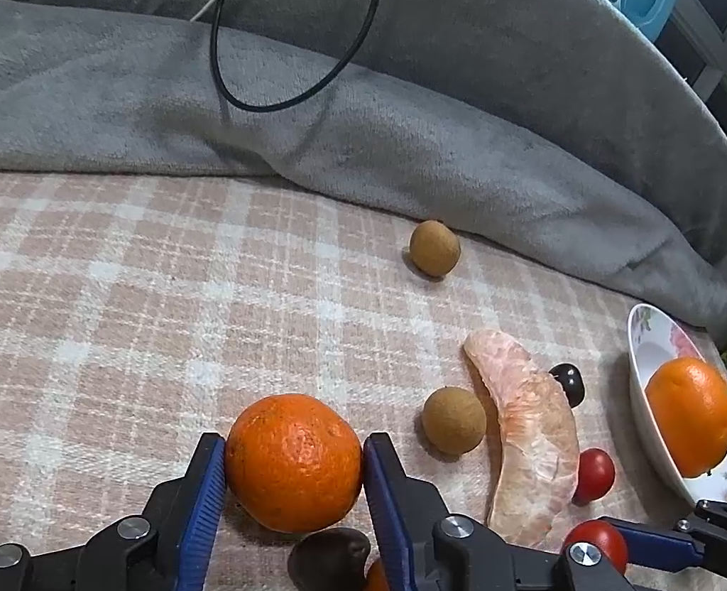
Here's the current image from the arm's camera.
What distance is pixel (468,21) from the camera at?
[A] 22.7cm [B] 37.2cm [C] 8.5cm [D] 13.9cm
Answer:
A
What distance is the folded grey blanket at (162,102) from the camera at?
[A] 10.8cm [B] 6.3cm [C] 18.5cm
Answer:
C
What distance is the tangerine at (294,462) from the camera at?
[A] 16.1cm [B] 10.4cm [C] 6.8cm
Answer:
B
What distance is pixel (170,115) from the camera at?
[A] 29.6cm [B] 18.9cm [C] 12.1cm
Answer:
B
